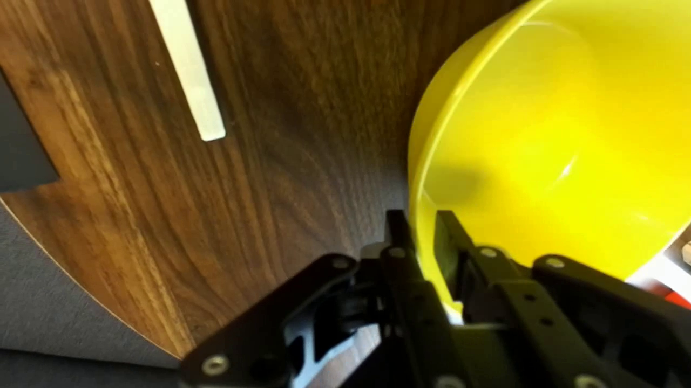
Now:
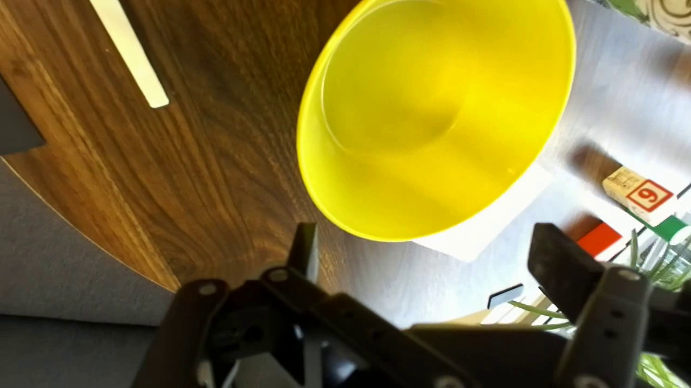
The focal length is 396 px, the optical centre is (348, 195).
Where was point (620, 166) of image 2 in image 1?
out of view
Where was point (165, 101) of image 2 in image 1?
[221, 133]
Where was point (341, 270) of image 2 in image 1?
hidden
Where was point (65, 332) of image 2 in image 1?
[42, 368]
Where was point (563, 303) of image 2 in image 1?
on the gripper
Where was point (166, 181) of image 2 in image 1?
[205, 233]
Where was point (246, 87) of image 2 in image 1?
[321, 121]
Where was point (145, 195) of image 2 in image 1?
[176, 249]
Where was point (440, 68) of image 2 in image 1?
[547, 112]
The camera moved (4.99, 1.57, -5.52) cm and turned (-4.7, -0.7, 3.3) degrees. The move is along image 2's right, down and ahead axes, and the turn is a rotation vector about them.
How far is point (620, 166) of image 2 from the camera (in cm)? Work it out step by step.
Match in image 1: out of view, so can't triangulate
Depth ≈ 43.5 cm
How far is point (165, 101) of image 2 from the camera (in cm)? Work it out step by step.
Match in image 1: (221, 133)
Lens distortion: small
With the camera's turn undone = (221, 133) rotated by (4.7, 0.7, -3.3) degrees = (220, 107)
Disparity in x = 220 - 165 = 55 px
Pixels from centre = 220 - 348 = -128 px
Depth = (focal length * move right - pixels from centre * move ahead) / disparity = (396 * 4.99 - (-128) * (-5.52)) / 55 = (1976.04 - 706.56) / 55 = 1269.48 / 55 = 23.1 cm
